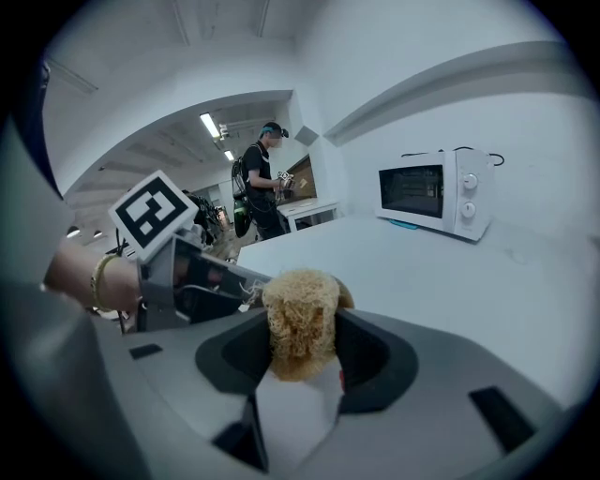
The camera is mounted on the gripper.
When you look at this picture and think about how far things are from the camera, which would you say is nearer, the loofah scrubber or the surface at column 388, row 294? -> the loofah scrubber
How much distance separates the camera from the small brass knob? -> I can't tell, because I don't see any small brass knob.
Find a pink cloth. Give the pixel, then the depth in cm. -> This image doesn't seem to have a pink cloth in it.
